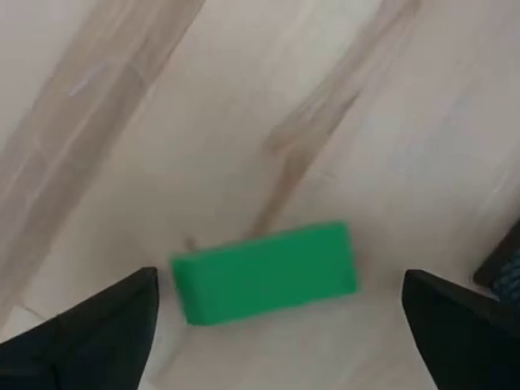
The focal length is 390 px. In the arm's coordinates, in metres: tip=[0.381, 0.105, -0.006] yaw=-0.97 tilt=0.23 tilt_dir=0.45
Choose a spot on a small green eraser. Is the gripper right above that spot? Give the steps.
Small green eraser: at (249, 277)
Going straight down, the gripper lands at: (280, 283)
Offset right in the image ≈ -0.009 m
Offset up in the image ≈ 0.003 m
Image right, in the arm's axes = (cos(yaw), sin(yaw)) = (cos(-0.97), sin(-0.97)) = (0.565, -0.825)
Image up, in the arm's axes = (-sin(yaw), cos(yaw)) = (0.825, 0.565)
Move = offset right × image right + offset up × image up = -0.009 × (0.565, -0.825) + 0.003 × (0.825, 0.565) = (-0.003, 0.009) m
Goal = tip + move = (0.381, 0.105) + (-0.003, 0.009) = (0.378, 0.114) m
Distance to move = √((-0.003)² + 0.009²) = 0.009 m
Lined up (within 0.02 m)? 0.009 < 0.02, so yes
